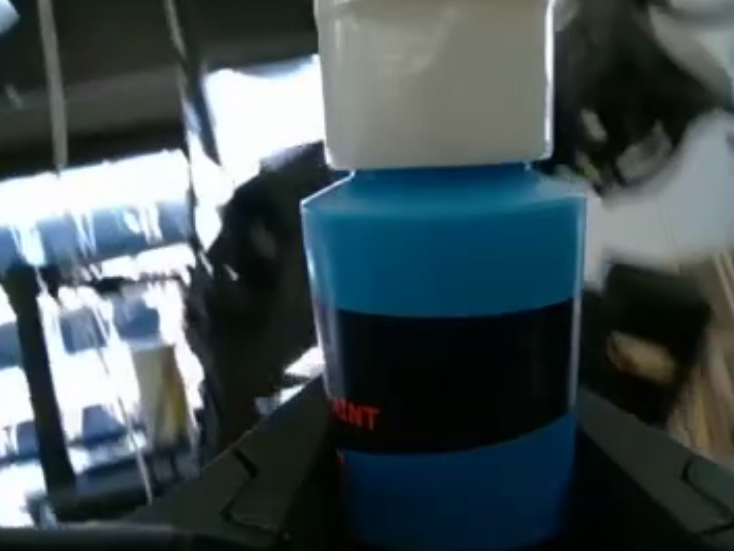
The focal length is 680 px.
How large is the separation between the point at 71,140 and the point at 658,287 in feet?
11.18

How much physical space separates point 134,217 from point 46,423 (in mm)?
2270

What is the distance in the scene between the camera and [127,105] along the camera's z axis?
3276 millimetres

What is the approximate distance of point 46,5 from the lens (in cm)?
321.4

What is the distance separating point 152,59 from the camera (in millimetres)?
3305

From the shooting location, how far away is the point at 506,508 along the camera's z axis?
0.256 feet

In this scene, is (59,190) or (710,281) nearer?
(59,190)

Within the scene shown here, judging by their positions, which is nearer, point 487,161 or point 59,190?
point 487,161

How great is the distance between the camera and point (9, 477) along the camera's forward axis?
3.12 meters

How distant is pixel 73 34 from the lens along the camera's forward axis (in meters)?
3.23

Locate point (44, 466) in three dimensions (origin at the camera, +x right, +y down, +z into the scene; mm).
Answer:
(-540, 321, 1126)

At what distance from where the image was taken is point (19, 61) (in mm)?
3173

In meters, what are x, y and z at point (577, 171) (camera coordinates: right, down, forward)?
(0.091, -0.045, 0.290)

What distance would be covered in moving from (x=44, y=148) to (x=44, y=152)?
0.78 inches

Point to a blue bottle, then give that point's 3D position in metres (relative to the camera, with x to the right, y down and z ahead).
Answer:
(450,344), at (0.009, 0.007, 0.074)

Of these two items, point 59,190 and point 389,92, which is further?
point 59,190

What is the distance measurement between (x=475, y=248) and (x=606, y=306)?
175mm

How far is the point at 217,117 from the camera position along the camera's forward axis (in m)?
3.36
